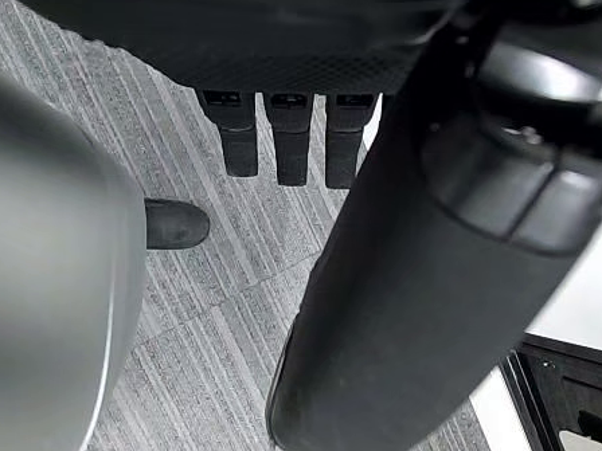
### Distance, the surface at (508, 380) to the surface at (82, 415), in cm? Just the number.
65.8

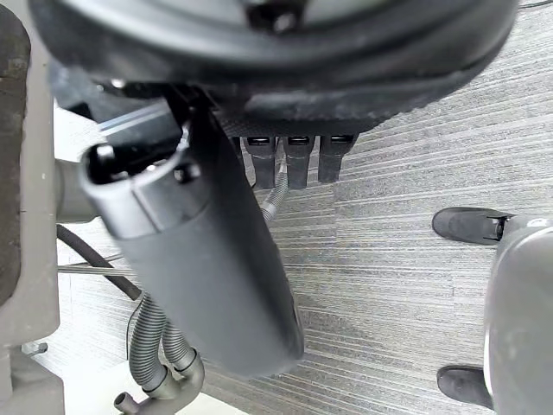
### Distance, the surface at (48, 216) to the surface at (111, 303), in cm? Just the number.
116.3

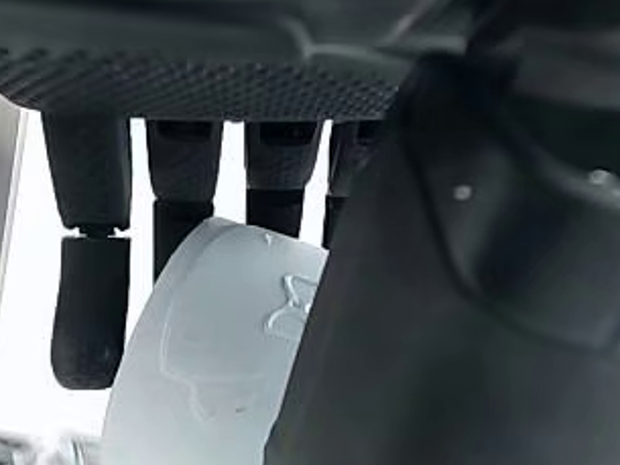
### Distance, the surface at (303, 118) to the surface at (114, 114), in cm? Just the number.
3.1

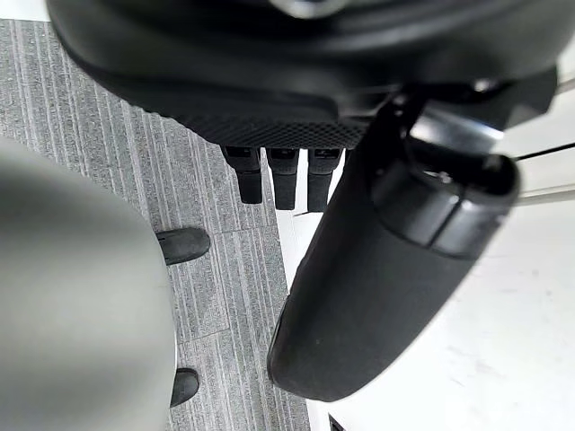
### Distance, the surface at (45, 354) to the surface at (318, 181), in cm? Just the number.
11.9

